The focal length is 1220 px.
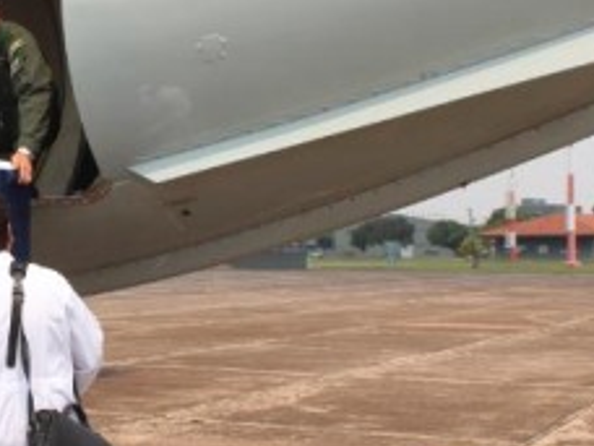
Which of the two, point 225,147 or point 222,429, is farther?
point 222,429

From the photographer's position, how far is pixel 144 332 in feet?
79.7

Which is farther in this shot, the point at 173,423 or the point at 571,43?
the point at 173,423

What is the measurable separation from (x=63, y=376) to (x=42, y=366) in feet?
0.31

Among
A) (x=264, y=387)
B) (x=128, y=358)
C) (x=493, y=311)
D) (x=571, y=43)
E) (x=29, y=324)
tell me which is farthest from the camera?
(x=493, y=311)

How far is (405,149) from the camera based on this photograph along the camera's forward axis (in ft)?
18.9

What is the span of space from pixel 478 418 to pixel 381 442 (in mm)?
1944

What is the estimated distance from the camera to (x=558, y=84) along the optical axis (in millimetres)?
5535

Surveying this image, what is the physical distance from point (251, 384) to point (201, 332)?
9.11m

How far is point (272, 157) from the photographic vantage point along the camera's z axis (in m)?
5.67

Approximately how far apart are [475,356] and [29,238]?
48.3 ft

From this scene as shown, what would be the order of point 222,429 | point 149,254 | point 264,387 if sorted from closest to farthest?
point 149,254 → point 222,429 → point 264,387

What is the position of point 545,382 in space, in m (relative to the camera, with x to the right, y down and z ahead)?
(3.15, 2.05, 16.28)

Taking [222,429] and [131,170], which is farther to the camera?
[222,429]

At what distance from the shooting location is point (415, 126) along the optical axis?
18.4 ft

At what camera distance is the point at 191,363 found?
708 inches

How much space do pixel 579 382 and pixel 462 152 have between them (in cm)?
1111

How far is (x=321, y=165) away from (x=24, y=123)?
1.45m

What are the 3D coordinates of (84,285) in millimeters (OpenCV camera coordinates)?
(-1146, 336, 6537)

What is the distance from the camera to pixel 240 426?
1186 cm

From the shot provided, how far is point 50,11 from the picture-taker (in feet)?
24.9

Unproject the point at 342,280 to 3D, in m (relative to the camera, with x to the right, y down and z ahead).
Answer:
(2.18, 2.83, 61.03)

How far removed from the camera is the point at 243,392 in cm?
1460
